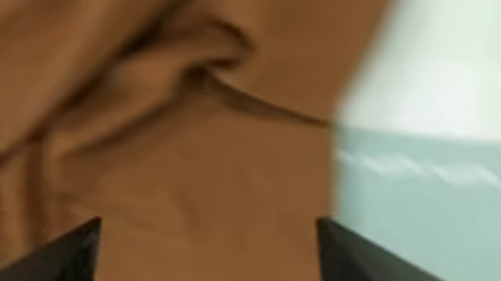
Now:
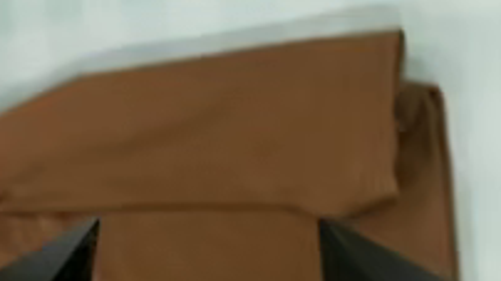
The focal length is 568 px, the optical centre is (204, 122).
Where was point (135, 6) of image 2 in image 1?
out of view
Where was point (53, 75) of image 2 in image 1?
out of view
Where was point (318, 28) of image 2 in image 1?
out of view
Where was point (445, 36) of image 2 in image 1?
out of view
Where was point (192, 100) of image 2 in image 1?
out of view
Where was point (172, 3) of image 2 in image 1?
out of view
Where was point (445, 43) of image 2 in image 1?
out of view
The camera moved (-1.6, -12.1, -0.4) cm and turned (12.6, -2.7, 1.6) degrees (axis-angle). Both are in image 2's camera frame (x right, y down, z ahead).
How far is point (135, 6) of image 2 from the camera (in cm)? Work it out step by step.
In image 1: out of view, so can't triangulate
Estimated depth ≈ 38.6 cm
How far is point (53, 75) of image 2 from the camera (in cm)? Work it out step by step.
In image 1: out of view, so can't triangulate
Estimated depth ≈ 43.9 cm
